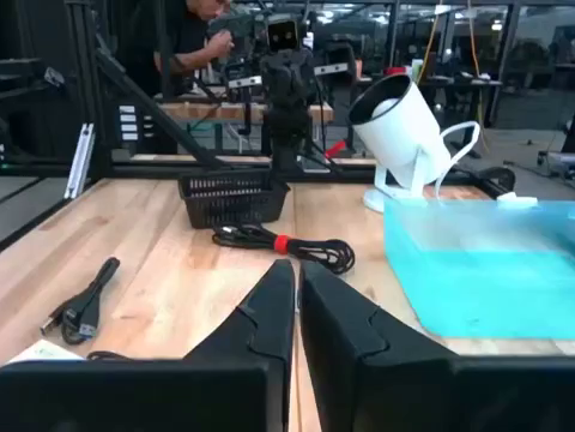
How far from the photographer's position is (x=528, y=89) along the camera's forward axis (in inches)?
167.26

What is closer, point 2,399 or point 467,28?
point 2,399

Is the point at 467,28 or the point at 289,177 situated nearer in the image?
the point at 289,177

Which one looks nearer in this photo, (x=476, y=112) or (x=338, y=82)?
(x=338, y=82)

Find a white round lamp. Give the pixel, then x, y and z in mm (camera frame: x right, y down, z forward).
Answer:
[400,126], at (159, -127, 563)

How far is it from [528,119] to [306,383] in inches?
198.20

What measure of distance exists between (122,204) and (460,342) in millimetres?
520

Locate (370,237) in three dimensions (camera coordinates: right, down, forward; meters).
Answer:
(0.114, 0.029, 0.547)

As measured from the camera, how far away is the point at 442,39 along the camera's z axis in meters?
4.193

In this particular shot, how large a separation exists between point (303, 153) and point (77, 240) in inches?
16.26

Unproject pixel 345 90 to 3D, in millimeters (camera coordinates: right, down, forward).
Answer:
(84, -182, 573)

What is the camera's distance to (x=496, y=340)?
35.8cm

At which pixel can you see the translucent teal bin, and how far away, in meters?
(519, 270), 0.475 meters

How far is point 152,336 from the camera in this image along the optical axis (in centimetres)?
34.3

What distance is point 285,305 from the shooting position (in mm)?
77

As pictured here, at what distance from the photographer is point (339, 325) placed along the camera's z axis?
0.070 meters

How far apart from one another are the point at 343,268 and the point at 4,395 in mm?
422

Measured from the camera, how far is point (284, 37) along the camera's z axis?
552mm

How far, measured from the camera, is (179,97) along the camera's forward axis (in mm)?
1863
